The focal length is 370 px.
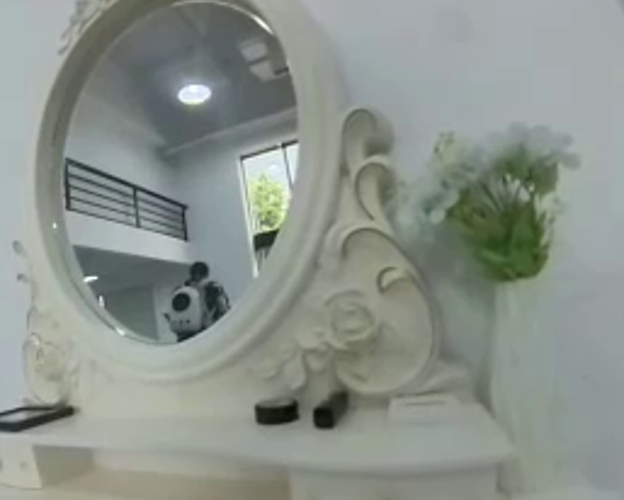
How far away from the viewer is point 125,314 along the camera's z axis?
0.485 metres

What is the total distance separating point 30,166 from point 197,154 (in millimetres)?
326

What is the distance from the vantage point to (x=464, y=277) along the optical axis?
38.0 centimetres

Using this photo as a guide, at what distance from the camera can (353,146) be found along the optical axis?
0.414 m

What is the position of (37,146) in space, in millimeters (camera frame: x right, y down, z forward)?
(-460, -206, 537)

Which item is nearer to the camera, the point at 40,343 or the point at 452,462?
the point at 452,462

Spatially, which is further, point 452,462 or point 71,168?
point 71,168

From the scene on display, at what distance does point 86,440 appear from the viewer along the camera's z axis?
33.5 cm

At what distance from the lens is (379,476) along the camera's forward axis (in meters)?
0.253

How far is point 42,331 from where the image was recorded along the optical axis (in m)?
0.497

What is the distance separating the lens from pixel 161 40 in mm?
539

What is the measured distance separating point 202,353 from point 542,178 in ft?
1.301

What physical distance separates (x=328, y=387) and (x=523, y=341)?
20.3 centimetres

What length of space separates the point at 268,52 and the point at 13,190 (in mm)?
525

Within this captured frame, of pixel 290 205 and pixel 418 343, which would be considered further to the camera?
pixel 290 205

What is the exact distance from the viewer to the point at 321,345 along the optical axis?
395mm

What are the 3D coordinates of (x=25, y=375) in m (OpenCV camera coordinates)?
(-0.501, 0.202, 0.493)

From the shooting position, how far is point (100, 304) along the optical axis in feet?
1.642

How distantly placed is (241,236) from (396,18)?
13.28 inches

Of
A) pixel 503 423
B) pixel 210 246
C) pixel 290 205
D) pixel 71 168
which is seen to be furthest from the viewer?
pixel 71 168

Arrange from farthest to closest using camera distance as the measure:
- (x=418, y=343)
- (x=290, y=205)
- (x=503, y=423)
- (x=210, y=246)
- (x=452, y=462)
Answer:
(x=210, y=246) → (x=290, y=205) → (x=418, y=343) → (x=503, y=423) → (x=452, y=462)

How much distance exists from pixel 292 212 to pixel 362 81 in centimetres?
18.4

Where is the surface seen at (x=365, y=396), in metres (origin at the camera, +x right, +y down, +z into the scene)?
(0.061, 0.153, 0.375)
